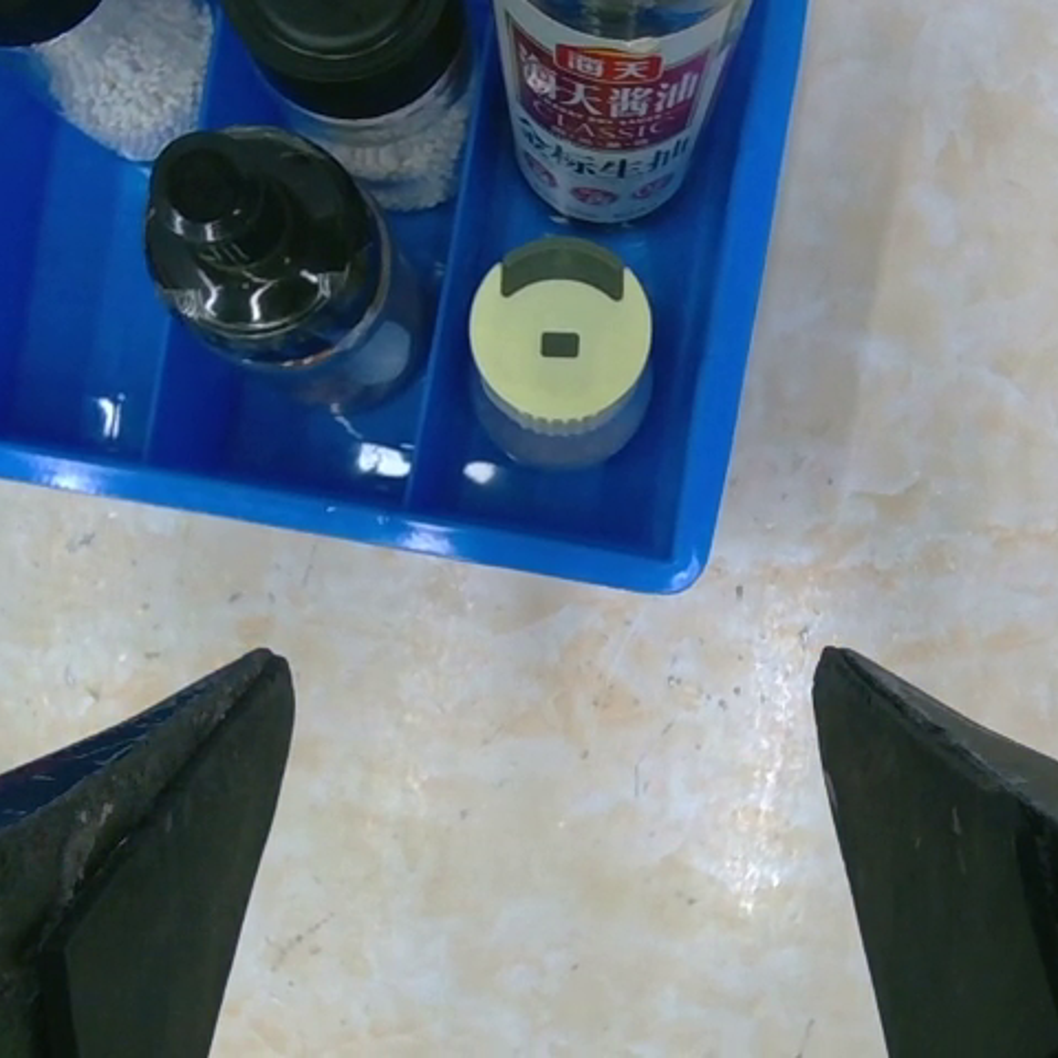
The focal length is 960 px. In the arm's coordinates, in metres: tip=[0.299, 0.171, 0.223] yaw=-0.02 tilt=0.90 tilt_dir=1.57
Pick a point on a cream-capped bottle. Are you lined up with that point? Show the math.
Cream-capped bottle: pixel (560, 336)
Going straight down, the gripper lands at: (569, 608)
Error right in the picture ~ 0.000 m
Error up in the picture ~ 0.074 m
Picture right, in the arm's axes = (cos(yaw), sin(yaw)) = (cos(-0.02), sin(-0.02)) = (1.000, -0.020)
Picture up, in the arm's axes = (-sin(yaw), cos(yaw)) = (0.020, 1.000)
Move = error right * picture right + error up * picture up = 0.000 * (1.000, -0.020) + 0.074 * (0.020, 1.000) = (0.001, 0.074) m
Target = tip + move = (0.299, 0.171) + (0.001, 0.074) = (0.300, 0.245) m
Length of the move = sqrt(0.001**2 + 0.074**2) = 0.074 m
Lined up (within 0.02 m)? 0.074 >= 0.02, so no
